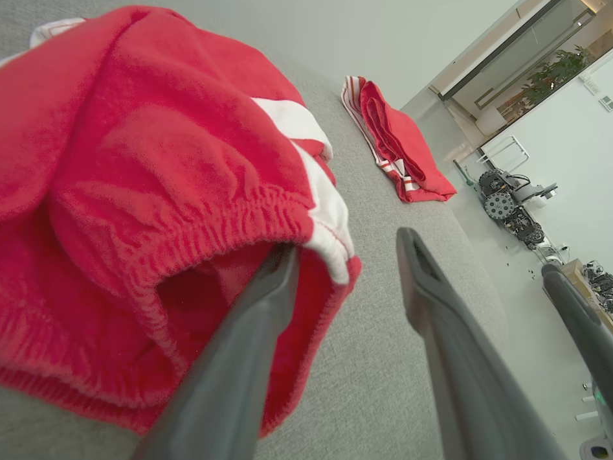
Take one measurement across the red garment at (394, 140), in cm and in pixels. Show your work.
Actual span ≈ 20.0 cm
Opposite edges: (356, 77), (429, 199)
Span in pixels = √((429 - 356)² + (199 - 77)²) = 142 px
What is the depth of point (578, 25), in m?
3.368
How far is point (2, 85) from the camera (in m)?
0.088
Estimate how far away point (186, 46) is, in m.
0.142
